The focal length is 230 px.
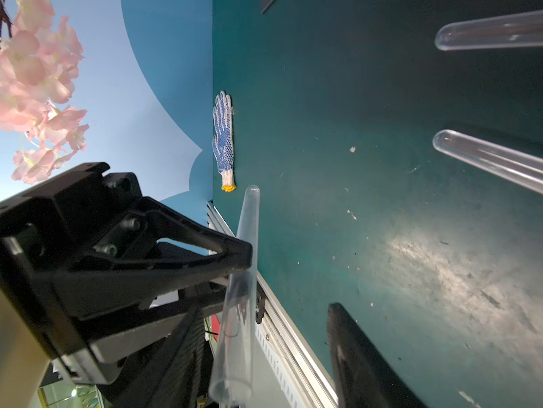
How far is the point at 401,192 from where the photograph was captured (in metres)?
0.187

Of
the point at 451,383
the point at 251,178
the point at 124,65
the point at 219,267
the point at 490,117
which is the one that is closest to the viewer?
the point at 219,267

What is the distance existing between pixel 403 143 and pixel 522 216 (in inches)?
3.08

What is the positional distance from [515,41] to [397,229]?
125mm

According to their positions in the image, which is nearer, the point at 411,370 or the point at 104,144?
the point at 411,370

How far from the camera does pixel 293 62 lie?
280mm

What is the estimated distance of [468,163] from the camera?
0.487 feet

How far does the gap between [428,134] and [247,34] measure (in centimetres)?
34.6

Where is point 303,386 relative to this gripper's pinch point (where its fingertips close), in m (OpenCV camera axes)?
(0.050, 0.199, 0.251)

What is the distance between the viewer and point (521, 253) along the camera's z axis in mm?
135

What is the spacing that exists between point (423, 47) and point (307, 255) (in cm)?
22.4

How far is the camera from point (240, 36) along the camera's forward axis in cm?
40.0

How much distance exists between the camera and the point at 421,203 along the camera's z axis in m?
0.176

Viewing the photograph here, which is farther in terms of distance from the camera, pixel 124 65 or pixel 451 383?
pixel 124 65

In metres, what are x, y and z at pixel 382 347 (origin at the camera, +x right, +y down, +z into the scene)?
(0.101, 0.122, 0.223)

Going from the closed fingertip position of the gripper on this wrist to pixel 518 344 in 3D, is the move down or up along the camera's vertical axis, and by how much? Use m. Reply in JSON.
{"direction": "down", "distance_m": 0.030}

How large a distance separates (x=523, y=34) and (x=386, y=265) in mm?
161

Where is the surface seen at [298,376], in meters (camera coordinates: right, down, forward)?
(0.039, 0.238, 0.359)

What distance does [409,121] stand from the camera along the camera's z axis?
0.572 ft

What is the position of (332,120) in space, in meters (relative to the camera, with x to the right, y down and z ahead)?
(0.064, -0.082, 0.239)

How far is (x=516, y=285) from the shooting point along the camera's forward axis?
0.455 feet

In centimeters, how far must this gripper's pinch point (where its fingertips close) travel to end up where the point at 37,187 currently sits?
11.6

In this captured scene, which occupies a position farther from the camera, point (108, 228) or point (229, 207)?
point (229, 207)

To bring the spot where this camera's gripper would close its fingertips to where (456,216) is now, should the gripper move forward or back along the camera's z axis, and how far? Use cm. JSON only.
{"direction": "forward", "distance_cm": 6.0}

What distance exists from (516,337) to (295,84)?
0.908 feet

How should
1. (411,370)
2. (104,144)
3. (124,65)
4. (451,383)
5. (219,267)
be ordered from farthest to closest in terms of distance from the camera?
(104,144)
(124,65)
(411,370)
(451,383)
(219,267)

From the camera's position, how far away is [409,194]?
182 mm
